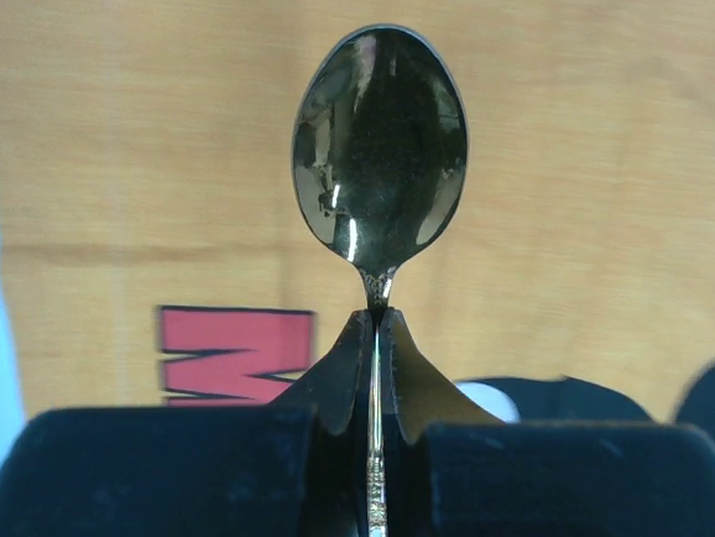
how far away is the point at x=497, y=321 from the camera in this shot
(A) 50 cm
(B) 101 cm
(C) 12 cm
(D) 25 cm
(D)
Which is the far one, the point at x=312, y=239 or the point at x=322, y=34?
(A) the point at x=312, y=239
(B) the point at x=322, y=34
(A)
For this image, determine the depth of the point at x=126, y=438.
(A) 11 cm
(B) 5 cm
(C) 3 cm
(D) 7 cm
(C)
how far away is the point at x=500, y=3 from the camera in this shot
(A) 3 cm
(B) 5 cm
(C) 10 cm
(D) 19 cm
(D)
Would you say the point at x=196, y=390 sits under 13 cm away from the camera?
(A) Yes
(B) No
(B)
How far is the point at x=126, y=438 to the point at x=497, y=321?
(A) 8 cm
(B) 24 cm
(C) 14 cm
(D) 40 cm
(B)
